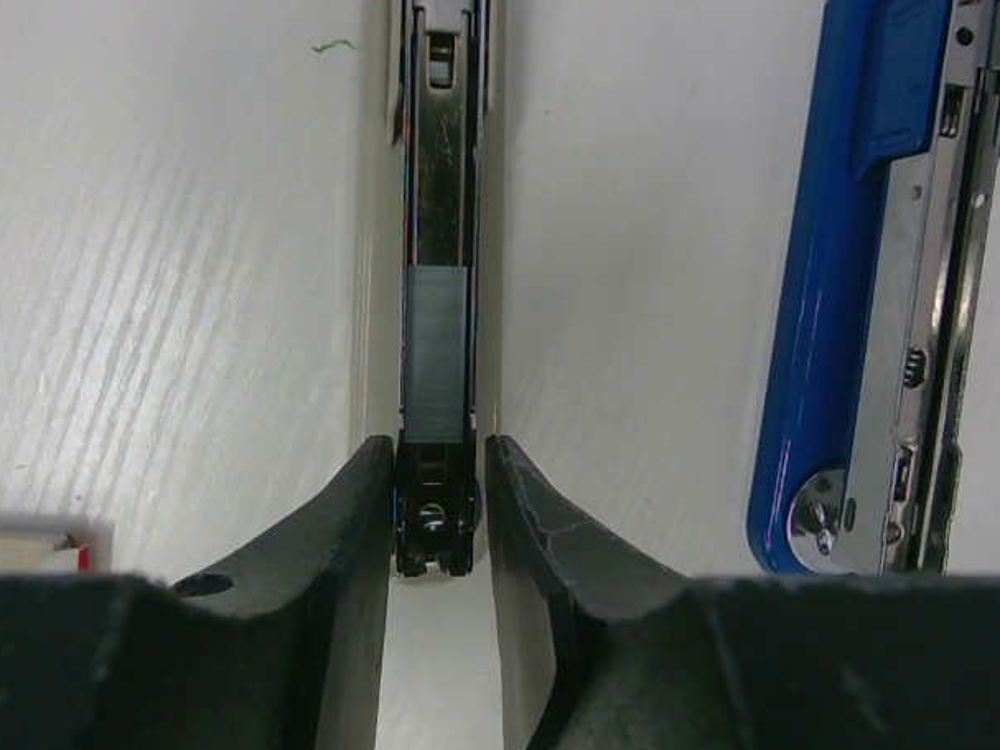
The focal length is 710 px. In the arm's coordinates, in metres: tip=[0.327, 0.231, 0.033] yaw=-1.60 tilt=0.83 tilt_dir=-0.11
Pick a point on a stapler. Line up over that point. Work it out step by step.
Stapler: pixel (443, 168)
Spot straight below the gripper: (438, 448)
Error right in the picture ≈ 0.000 m
Error up in the picture ≈ 0.056 m
Picture right, in the arm's axes = (cos(yaw), sin(yaw)) = (cos(-1.60), sin(-1.60)) = (-0.029, -1.000)
Picture up, in the arm's axes = (-sin(yaw), cos(yaw)) = (1.000, -0.029)
Move = error right * picture right + error up * picture up = 0.000 * (-0.029, -1.000) + 0.056 * (1.000, -0.029) = (0.056, -0.002) m
Goal = tip + move = (0.327, 0.231) + (0.056, -0.002) = (0.383, 0.229) m
Length of the move = sqrt(0.056^2 + (-0.002)^2) = 0.056 m
Lined up before the move (within 0.02 m)? 0.056 >= 0.02, so no
